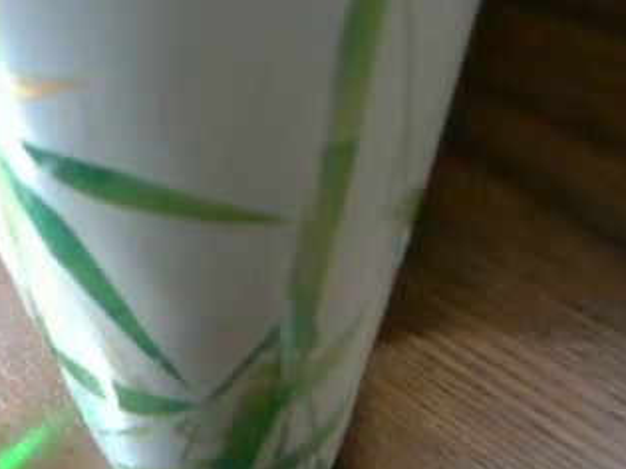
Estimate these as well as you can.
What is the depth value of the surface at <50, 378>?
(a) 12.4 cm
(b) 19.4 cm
(b)
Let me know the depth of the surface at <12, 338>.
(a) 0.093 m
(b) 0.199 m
(b)
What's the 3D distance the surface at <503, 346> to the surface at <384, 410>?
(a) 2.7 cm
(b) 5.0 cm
(a)
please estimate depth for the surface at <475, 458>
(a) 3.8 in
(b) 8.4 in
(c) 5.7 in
(a)
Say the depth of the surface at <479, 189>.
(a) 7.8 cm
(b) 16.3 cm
(a)
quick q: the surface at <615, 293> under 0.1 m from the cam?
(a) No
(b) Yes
(b)
